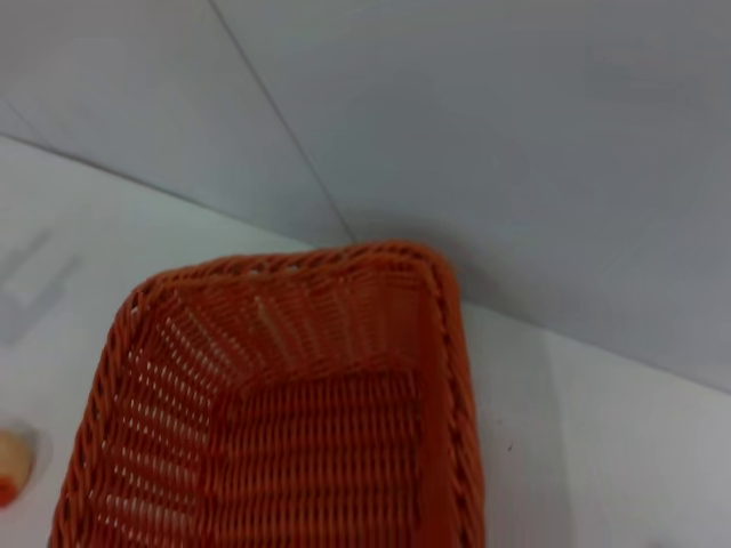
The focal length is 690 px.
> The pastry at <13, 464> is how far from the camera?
45.2 cm.
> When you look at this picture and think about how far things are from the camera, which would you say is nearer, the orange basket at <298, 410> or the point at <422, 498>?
The point at <422, 498>.
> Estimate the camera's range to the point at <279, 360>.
42.6 cm.
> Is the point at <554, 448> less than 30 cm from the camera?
No.
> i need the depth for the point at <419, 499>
35.9 cm.
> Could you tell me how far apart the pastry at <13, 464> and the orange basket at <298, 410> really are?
19.6 cm.
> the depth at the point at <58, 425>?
47.8 cm.
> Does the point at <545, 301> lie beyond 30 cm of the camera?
Yes.
